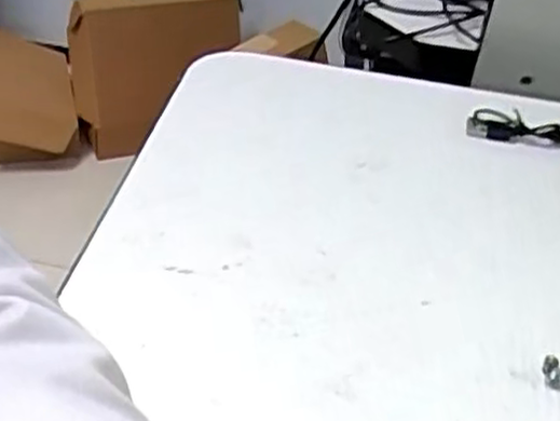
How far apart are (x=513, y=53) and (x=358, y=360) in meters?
0.340

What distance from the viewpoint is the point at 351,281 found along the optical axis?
1.269 feet

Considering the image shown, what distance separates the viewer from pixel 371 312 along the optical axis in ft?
1.221

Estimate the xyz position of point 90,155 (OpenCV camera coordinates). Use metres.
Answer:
(-0.390, -0.112, 1.594)

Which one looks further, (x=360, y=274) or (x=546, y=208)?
(x=546, y=208)

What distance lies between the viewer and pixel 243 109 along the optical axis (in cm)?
50.3

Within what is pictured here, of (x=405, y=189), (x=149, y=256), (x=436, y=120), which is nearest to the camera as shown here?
(x=149, y=256)

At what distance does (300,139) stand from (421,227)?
0.092 meters

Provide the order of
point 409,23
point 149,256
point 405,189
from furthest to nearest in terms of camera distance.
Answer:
point 409,23 → point 405,189 → point 149,256

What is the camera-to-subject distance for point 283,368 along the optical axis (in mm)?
347

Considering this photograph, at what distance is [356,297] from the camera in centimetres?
37.8

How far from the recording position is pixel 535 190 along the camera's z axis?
1.541 feet

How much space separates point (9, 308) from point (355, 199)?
0.293 metres

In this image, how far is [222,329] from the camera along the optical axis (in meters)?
0.357

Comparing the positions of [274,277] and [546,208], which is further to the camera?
[546,208]

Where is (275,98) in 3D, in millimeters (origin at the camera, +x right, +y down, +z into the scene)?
(-3, -74, 521)

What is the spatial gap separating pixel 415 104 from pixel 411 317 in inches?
7.94

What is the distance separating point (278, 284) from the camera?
37.3 centimetres

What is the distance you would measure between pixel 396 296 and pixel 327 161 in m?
0.109

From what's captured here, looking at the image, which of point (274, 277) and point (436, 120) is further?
point (436, 120)

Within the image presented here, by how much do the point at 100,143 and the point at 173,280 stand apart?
126.2 centimetres

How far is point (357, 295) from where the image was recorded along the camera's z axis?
0.380 m

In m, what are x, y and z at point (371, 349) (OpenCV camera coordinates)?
(0.040, 0.061, 0.356)
